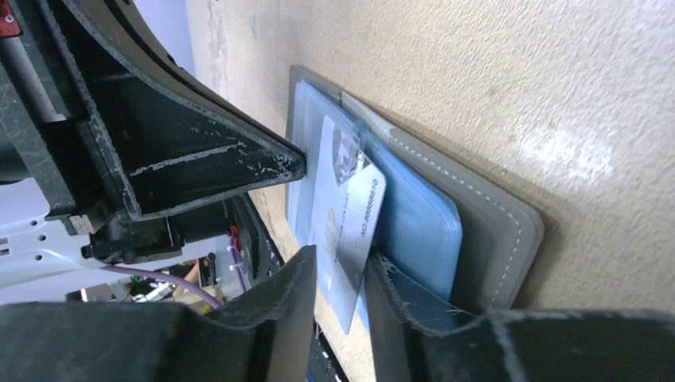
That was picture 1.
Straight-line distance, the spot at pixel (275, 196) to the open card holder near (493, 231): 21.5 centimetres.
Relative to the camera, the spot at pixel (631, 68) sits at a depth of 6.1 centimetres.
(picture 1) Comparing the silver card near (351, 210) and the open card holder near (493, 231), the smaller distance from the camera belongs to the open card holder.
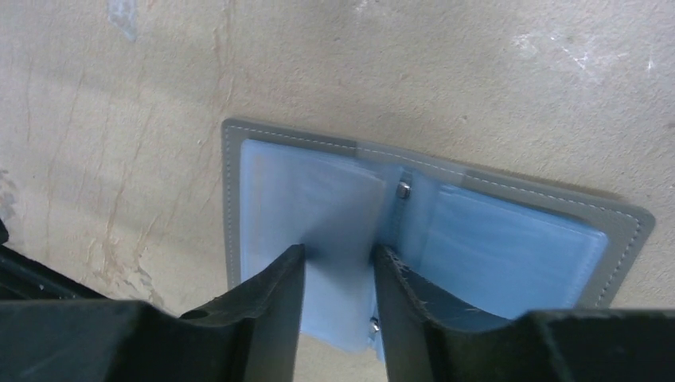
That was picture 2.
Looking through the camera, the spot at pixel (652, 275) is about 12.5 centimetres away.
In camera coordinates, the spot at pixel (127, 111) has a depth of 16.5 centimetres.
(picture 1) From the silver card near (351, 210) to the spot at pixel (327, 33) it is 8.1 centimetres.
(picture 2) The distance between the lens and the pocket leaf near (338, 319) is 16.8 centimetres.
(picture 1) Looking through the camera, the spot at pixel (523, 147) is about 8.2 centimetres away.
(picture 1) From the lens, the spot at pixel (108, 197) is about 15.1 centimetres away.
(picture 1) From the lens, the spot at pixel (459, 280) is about 10.7 centimetres away.
